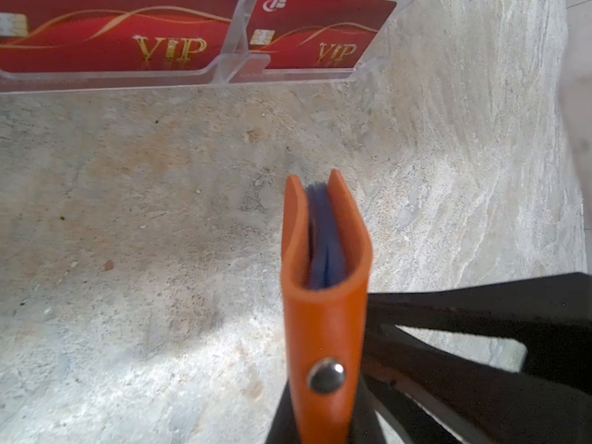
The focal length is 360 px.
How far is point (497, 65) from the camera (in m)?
0.386
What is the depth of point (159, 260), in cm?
16.4
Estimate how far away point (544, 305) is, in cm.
10.0
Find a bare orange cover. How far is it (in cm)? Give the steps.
Location: (326, 315)
Endpoints: (285, 324), (364, 326)
Size in pixels = √((364 - 285)² + (326 - 324)²) = 79 px
Real size ≈ 1.4 cm
Depth = focal length × real size / size in pixels = 360 × 1.4 / 79 = 6.4 cm
